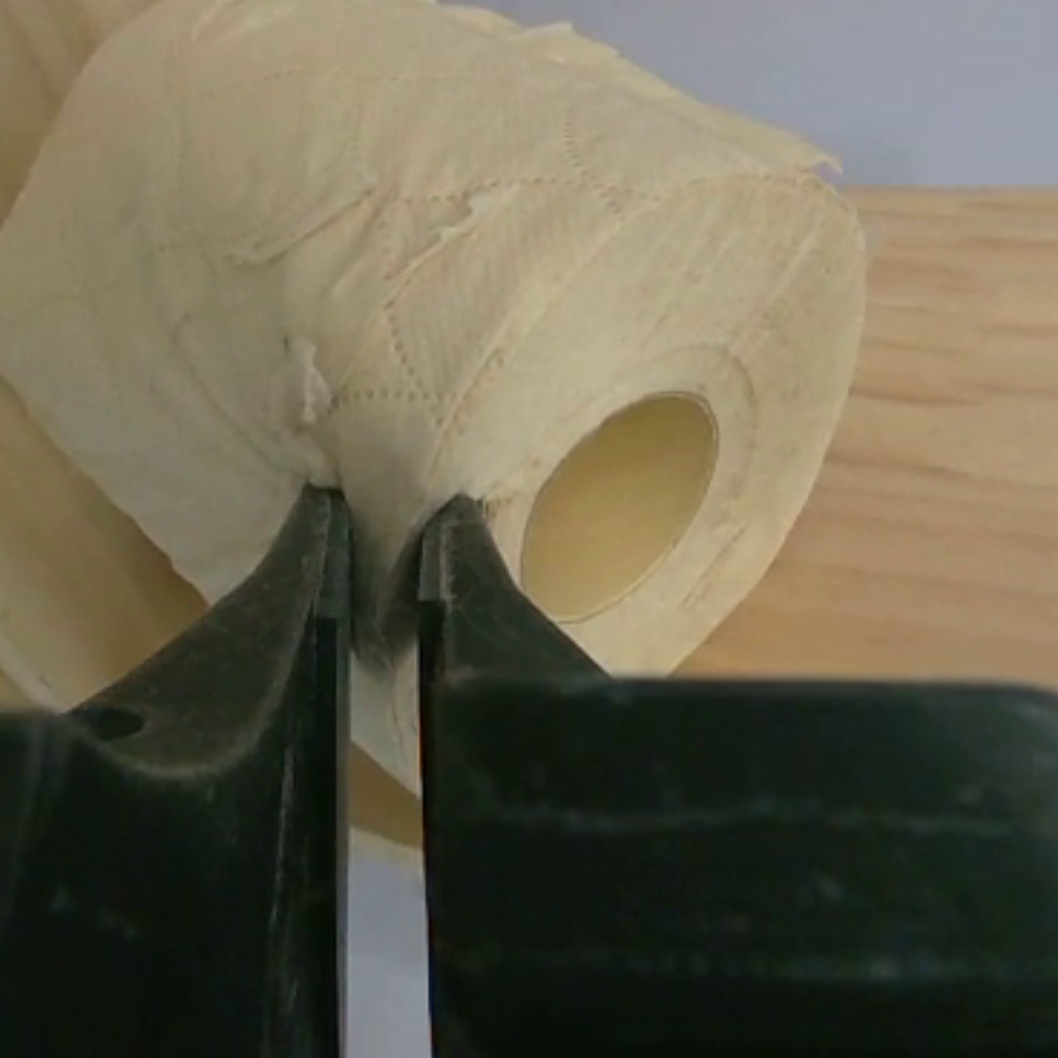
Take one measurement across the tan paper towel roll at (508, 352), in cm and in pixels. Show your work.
Actual size ≈ 13.5 cm
Edges: (27, 190), (819, 458)
Size in pixels = sqrt((819 - 27)^2 + (458 - 190)^2) = 836 px
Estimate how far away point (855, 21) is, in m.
0.338
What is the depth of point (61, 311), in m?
0.169
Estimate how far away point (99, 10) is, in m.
0.218
